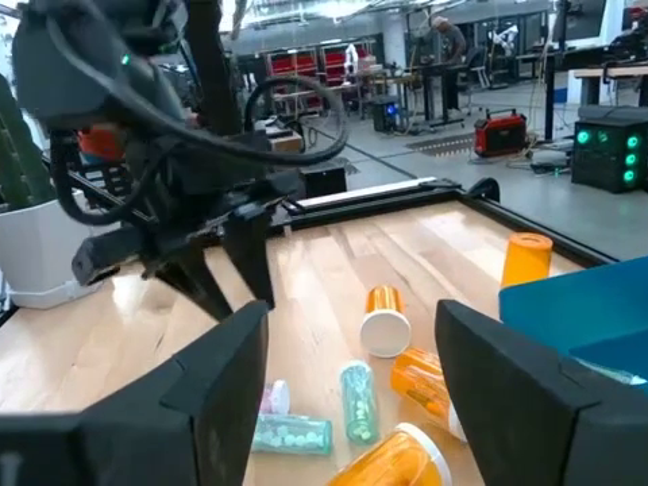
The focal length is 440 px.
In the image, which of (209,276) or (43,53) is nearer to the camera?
(43,53)

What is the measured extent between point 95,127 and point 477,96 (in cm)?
567.0

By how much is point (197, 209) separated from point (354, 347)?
7.97 inches

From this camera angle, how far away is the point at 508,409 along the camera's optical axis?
74 millimetres

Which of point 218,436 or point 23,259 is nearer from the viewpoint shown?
point 218,436

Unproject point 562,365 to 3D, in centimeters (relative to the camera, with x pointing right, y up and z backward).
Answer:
(3.8, -1.9, -6.9)

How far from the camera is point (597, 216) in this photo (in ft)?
9.486

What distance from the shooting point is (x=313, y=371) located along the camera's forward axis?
1.290 ft

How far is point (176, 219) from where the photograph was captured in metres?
0.306

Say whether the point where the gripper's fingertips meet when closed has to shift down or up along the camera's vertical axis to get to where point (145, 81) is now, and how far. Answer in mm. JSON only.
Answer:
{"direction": "up", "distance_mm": 118}

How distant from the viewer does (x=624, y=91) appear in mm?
3720

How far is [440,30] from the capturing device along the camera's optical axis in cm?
497.0

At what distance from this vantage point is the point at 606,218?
2.868 meters

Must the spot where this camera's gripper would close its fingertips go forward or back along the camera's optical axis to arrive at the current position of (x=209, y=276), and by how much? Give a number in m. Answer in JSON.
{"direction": "forward", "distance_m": 0.206}

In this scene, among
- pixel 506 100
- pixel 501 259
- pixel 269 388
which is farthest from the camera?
pixel 506 100

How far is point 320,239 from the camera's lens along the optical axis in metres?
0.718

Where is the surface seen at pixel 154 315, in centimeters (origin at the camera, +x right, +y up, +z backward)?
(-21.2, -9.0, -54.3)

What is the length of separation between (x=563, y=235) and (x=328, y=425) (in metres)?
0.411

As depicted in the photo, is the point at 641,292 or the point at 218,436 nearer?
the point at 218,436

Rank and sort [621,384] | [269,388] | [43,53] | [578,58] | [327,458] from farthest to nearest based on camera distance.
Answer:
[578,58] → [269,388] → [327,458] → [43,53] → [621,384]

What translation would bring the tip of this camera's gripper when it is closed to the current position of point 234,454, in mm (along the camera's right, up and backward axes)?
(-25, -19, 33)

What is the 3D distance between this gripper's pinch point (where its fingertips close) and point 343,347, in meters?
0.325

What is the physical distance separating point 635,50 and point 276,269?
3.571 metres

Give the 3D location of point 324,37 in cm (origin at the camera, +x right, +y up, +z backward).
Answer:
(0.5, 235.9, -498.1)

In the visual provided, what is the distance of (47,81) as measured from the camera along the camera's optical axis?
0.238 meters

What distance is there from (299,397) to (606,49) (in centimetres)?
379.2

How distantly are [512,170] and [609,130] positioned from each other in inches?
40.87
